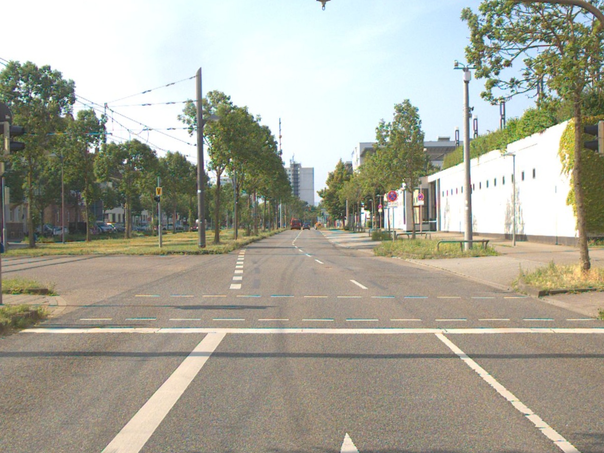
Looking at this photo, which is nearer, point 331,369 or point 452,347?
point 331,369

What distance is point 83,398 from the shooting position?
23.6ft

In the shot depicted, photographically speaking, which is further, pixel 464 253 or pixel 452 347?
pixel 464 253

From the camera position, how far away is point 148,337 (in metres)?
11.0

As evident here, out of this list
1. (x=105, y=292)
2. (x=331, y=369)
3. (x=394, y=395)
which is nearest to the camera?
(x=394, y=395)

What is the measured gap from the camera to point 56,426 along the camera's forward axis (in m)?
6.30

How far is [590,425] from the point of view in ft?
20.3

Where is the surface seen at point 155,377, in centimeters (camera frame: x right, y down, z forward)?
(-146, 143, 815)

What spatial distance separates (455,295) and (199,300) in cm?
546

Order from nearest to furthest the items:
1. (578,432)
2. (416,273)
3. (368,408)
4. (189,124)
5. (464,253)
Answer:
1. (578,432)
2. (368,408)
3. (416,273)
4. (464,253)
5. (189,124)

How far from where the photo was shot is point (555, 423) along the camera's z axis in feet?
20.9

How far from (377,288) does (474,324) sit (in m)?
7.18

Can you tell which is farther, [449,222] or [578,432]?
[449,222]

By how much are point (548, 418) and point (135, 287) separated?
47.1 ft

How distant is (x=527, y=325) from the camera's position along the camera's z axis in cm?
1209

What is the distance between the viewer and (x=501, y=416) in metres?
6.57

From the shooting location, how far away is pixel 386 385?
7.70m

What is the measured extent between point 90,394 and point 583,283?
42.7ft

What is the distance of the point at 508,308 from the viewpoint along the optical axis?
14793mm

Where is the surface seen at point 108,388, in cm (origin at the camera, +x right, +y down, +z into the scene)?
(-181, 144, 764)

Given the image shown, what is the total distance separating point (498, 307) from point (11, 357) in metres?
8.90

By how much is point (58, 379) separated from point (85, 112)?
5661 cm

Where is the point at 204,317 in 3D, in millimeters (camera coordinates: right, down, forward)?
(-1581, 1409, 13239)
